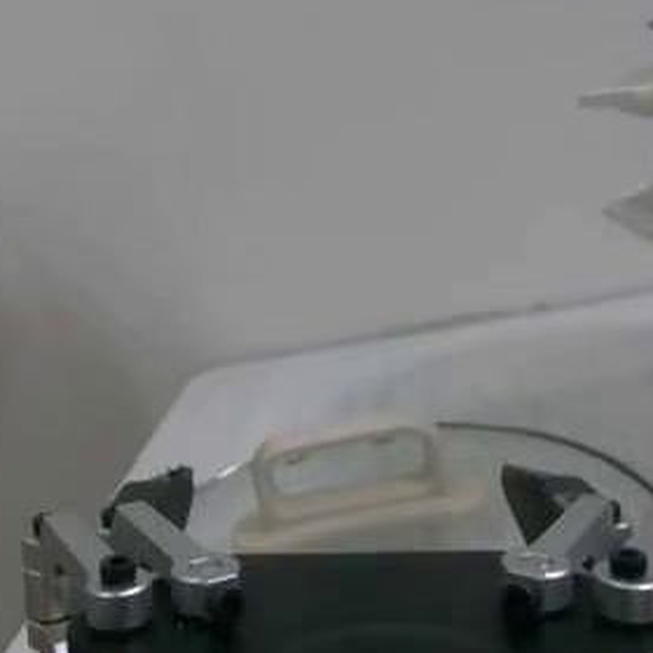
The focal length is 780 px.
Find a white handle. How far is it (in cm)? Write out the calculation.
Location: (284, 509)
Opposite edges: (255, 486), (441, 451)
Size in pixels = √((441 − 255)² + (486 − 451)²) = 189 px
Actual size ≈ 8.6 cm
Distance = focal length × actual size / size in pixels = 780 × 8.6 / 189 = 35.5 cm
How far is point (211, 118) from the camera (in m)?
0.698
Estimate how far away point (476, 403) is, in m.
0.529
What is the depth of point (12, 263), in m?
0.754
